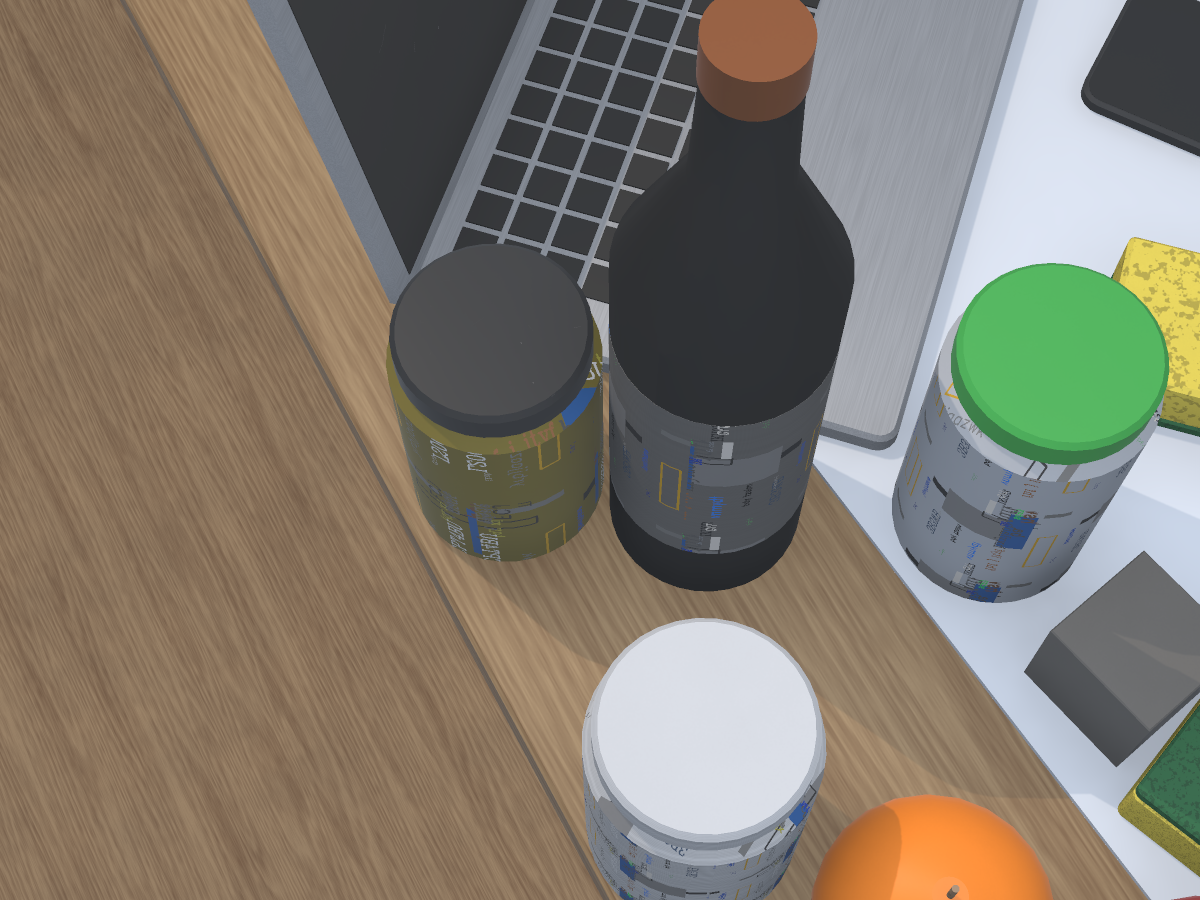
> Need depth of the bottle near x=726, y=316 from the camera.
54.4 cm
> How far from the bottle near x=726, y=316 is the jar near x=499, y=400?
10.7 cm
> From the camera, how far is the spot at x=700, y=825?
56.2 cm
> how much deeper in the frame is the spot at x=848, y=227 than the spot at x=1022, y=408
17.9 cm
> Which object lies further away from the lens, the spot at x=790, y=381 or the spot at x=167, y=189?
The spot at x=167, y=189
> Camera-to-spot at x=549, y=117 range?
80.3 cm
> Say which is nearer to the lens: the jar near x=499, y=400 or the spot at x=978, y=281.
The jar near x=499, y=400
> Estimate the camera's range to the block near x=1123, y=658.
66.1 cm
